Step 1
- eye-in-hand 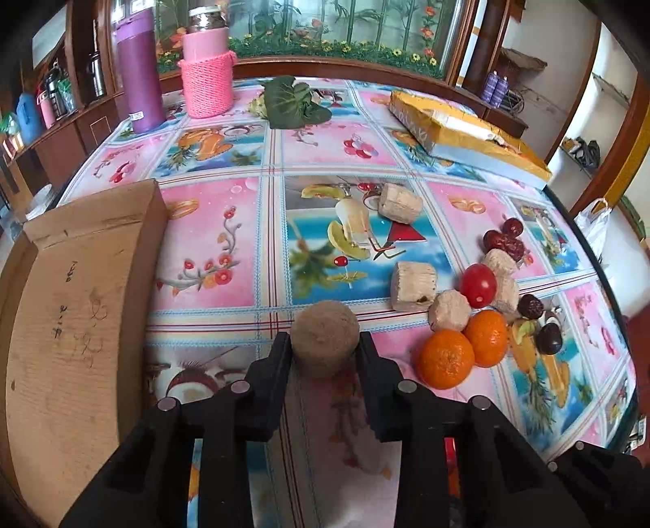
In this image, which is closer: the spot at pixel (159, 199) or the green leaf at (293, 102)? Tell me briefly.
The spot at pixel (159, 199), I think.
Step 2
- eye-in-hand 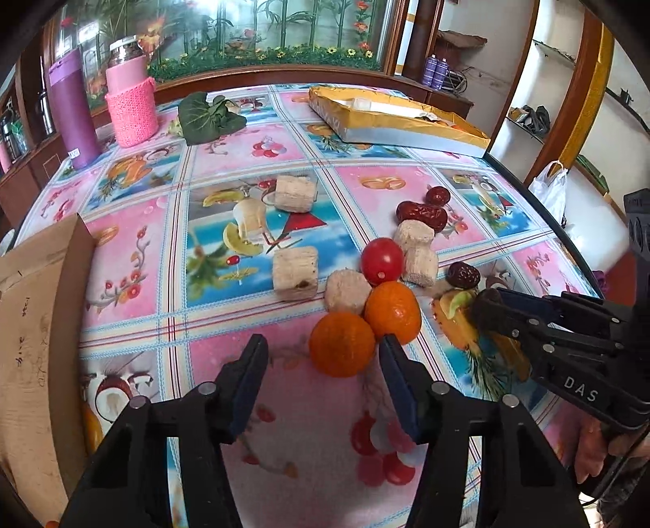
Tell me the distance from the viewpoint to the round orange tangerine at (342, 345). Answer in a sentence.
It's roughly 4.3 inches from the lens.
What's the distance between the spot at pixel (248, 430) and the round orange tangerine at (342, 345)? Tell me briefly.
About 2.5 inches.
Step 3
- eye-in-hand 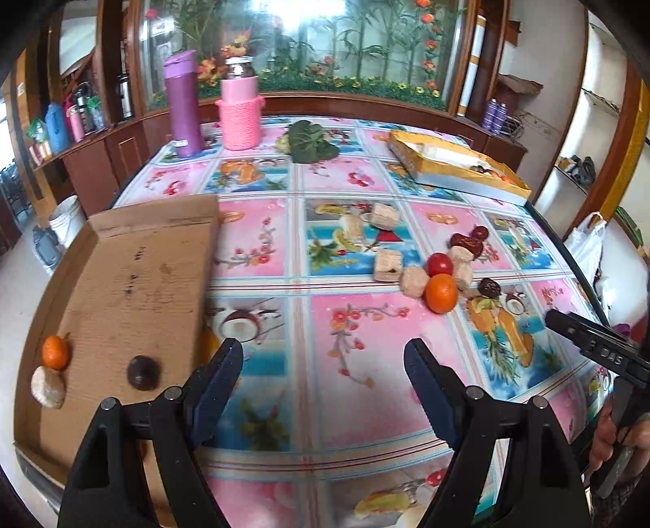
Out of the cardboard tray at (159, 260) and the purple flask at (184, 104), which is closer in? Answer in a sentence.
The cardboard tray is in front.
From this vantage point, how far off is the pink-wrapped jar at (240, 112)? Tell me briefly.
About 14.0 inches.
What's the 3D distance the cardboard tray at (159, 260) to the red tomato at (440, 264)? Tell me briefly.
~11.2 inches
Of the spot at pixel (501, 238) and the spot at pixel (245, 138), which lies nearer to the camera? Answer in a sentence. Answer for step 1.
I'd say the spot at pixel (501, 238).
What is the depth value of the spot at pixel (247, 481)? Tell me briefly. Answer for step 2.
About 3.3 inches from the camera.
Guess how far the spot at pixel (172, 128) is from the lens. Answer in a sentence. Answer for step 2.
I'd estimate 10.1 inches.
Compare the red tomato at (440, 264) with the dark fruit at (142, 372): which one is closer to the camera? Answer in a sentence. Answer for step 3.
The dark fruit sits closer.
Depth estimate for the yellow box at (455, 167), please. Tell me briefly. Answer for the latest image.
13.3 inches, roughly.
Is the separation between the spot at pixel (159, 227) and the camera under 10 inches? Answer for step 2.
Yes
